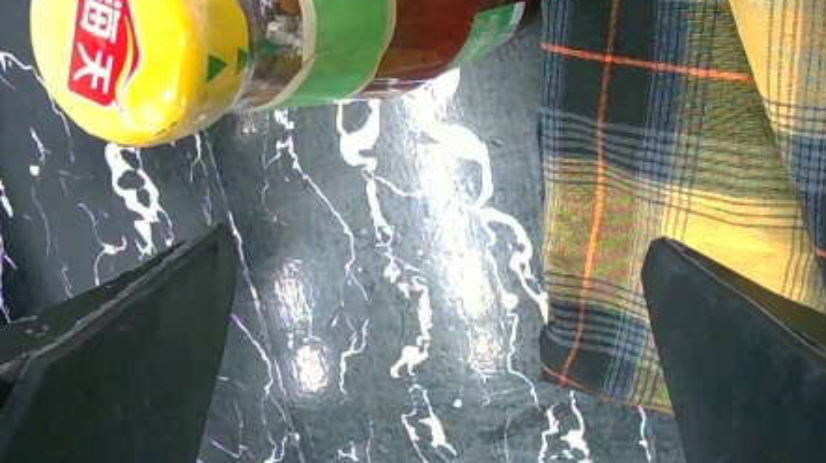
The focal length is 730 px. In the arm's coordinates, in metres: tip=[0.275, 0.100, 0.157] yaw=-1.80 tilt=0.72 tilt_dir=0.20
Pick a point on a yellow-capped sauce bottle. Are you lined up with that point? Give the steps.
Yellow-capped sauce bottle: at (165, 30)
Where the gripper would land if lowered straight down: (553, 139)
Gap right in the picture ~ -0.023 m
Gap up in the picture ~ 0.048 m
Picture right, in the arm's axes = (cos(yaw), sin(yaw)) = (cos(-1.80), sin(-1.80)) = (-0.227, -0.974)
Picture up, in the arm's axes = (-sin(yaw), cos(yaw)) = (0.974, -0.227)
Move = gap right * picture right + gap up * picture up = -0.023 * (-0.227, -0.974) + 0.048 * (0.974, -0.227) = (0.052, 0.012) m
Target = tip + move = (0.275, 0.100) + (0.052, 0.012) = (0.327, 0.112) m
Length of the move = sqrt(0.052**2 + 0.012**2) = 0.053 m
Lined up (within 0.02 m)? 0.053 >= 0.02, so no
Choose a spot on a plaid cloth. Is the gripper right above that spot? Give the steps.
Plaid cloth: at (789, 28)
Where the gripper would land if lowered straight down: (553, 139)
Gap right in the picture ~ 0.071 m
Gap up in the picture ~ 0.041 m
Picture right, in the arm's axes = (cos(yaw), sin(yaw)) = (cos(-1.80), sin(-1.80)) = (-0.227, -0.974)
Picture up, in the arm's axes = (-sin(yaw), cos(yaw)) = (0.974, -0.227)
Move = gap right * picture right + gap up * picture up = 0.071 * (-0.227, -0.974) + 0.041 * (0.974, -0.227) = (0.024, -0.078) m
Target = tip + move = (0.275, 0.100) + (0.024, -0.078) = (0.299, 0.022) m
Length of the move = sqrt(0.024**2 + (-0.078)**2) = 0.082 m
Lined up (within 0.02 m)? 0.082 >= 0.02, so no
